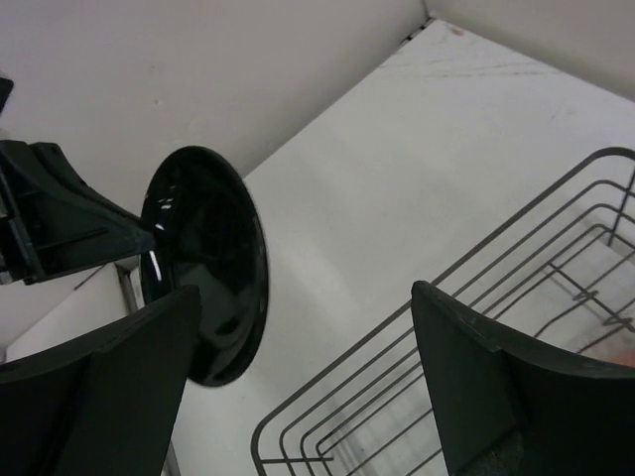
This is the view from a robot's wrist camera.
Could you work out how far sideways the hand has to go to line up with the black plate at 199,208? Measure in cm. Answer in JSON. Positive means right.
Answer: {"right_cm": -8}
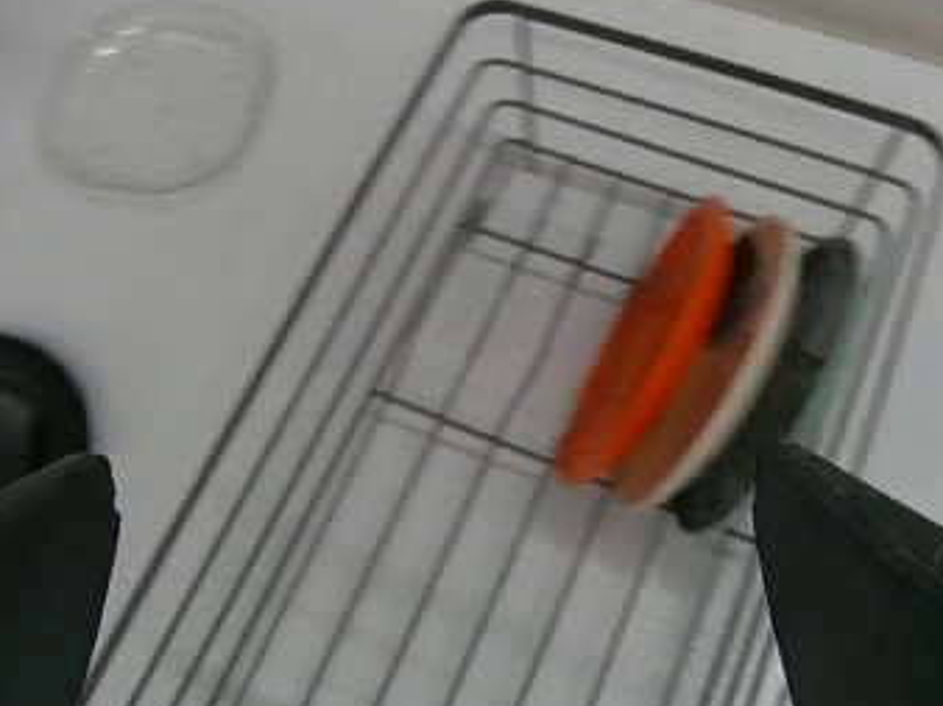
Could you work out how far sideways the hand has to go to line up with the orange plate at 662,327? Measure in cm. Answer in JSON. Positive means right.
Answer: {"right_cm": 9}
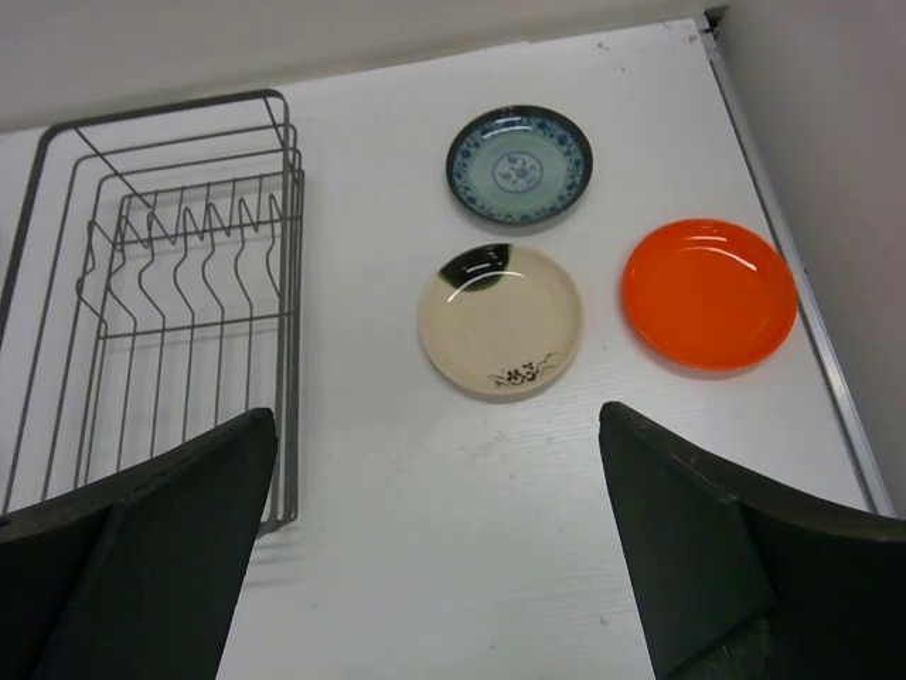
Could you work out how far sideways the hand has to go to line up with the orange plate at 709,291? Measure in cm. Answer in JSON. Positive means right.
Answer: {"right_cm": 24}
